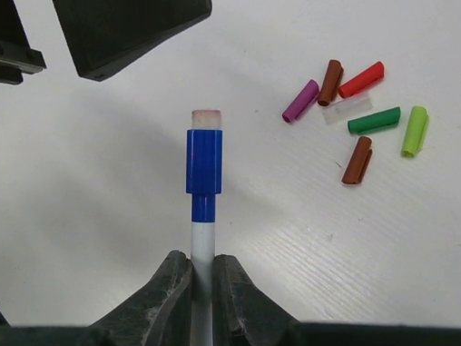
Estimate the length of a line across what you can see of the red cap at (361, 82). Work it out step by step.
True size ≈ 4.3 cm
Edge pixels: (341, 96), (384, 67)
Apparent size = √((384 − 341)² + (96 − 67)²) = 52 px
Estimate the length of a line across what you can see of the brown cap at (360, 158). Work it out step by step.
True size ≈ 4.2 cm
Edge pixels: (350, 184), (369, 138)
Apparent size = √((369 − 350)² + (184 − 138)²) = 50 px
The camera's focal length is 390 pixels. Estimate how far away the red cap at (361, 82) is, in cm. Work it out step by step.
Distance = focal length × true size ÷ apparent size = 390 × 4.3 ÷ 52 = 32.2 cm
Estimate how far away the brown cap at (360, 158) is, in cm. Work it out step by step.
Distance = focal length × true size ÷ apparent size = 390 × 4.2 ÷ 50 = 32.8 cm
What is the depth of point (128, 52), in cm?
18.9
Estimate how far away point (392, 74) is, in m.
0.336
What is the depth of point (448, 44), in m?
0.331
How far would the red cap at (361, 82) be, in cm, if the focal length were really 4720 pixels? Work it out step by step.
Distance = focal length × true size ÷ apparent size = 4720 × 4.3 ÷ 52 = 390.3 cm
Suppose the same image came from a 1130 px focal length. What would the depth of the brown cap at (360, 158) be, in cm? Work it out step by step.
Distance = focal length × true size ÷ apparent size = 1130 × 4.2 ÷ 50 = 94.9 cm
